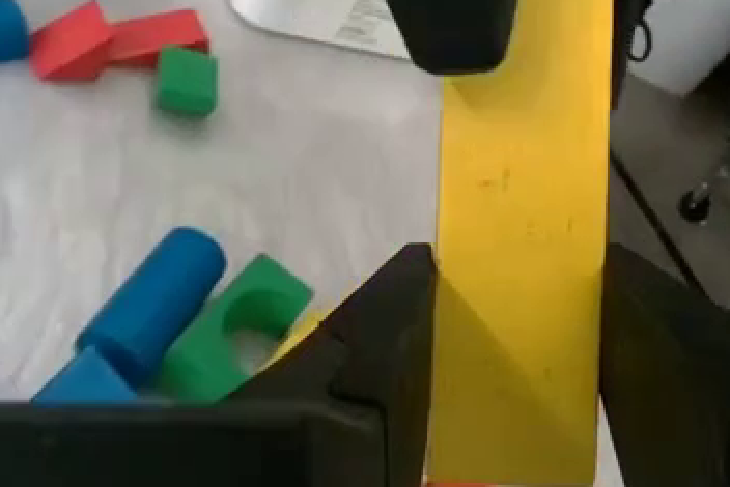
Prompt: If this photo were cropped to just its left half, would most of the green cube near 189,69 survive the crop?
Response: yes

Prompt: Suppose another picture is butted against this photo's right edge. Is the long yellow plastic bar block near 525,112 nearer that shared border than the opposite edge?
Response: yes

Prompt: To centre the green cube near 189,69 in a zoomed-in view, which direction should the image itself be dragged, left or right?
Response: right

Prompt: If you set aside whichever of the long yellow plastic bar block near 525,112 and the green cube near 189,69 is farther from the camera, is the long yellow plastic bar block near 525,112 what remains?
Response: yes

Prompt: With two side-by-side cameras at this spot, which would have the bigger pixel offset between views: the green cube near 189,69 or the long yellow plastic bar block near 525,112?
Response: the long yellow plastic bar block

